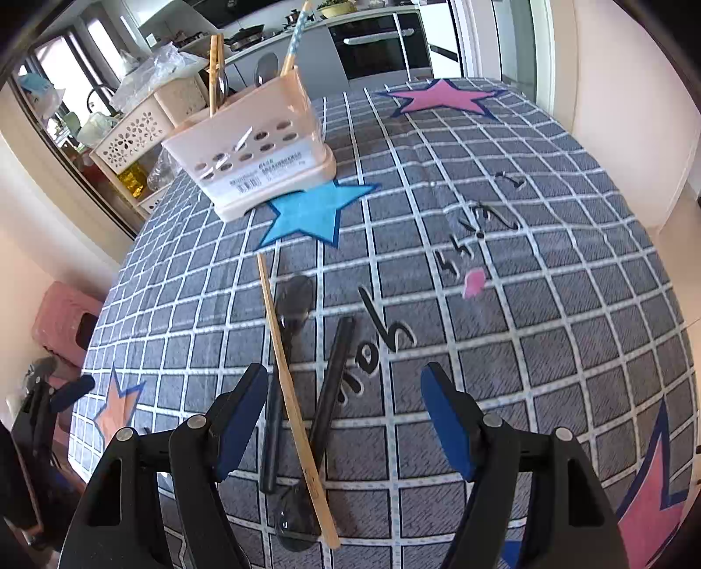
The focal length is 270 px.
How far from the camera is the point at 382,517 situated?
11.5 centimetres

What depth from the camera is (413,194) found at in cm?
23.0

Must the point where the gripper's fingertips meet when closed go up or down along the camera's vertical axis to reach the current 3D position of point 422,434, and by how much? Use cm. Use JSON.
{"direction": "down", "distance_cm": 4.0}

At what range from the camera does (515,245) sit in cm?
17.2

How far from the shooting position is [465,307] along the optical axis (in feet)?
0.538

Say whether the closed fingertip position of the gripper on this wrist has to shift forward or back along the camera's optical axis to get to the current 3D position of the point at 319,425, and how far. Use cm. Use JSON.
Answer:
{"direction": "forward", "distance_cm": 2.4}

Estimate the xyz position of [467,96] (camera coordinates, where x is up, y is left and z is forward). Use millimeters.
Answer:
(348, -213, 326)

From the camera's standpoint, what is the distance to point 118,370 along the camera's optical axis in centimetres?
24.0

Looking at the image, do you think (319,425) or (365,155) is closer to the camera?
(319,425)

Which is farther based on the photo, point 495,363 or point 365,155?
point 365,155

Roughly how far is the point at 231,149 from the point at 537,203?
0.969ft

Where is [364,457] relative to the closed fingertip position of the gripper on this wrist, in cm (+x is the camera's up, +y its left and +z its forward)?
(-5.5, -1.1, 0.8)

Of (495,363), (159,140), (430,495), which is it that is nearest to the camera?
(430,495)

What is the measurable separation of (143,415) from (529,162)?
481mm

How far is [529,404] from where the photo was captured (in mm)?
121

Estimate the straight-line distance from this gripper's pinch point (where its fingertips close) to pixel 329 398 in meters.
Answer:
0.042

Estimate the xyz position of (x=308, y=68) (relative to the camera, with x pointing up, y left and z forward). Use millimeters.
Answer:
(1562, 235, 1312)

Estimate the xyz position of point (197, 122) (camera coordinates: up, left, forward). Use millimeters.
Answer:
(213, 176, 238)

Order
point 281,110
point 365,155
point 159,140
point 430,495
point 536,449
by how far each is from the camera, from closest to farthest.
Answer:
point 536,449
point 430,495
point 281,110
point 365,155
point 159,140

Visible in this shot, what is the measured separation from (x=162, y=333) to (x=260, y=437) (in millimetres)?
170

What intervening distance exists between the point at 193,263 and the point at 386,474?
289 mm

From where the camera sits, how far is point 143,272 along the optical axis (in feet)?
1.074

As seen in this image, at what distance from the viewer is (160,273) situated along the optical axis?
30.1cm

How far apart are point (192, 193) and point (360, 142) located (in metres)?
0.309

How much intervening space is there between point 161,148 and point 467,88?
90.1cm

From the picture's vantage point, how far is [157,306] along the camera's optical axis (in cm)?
26.8

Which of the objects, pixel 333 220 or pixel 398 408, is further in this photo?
pixel 333 220
